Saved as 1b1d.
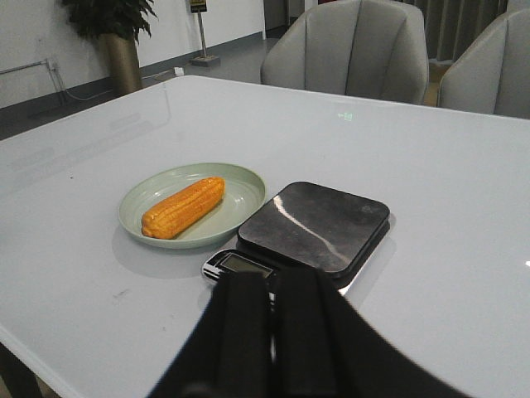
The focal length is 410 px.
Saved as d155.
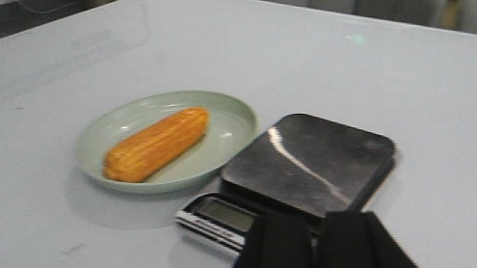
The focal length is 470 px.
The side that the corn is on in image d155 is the left.
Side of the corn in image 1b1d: left.
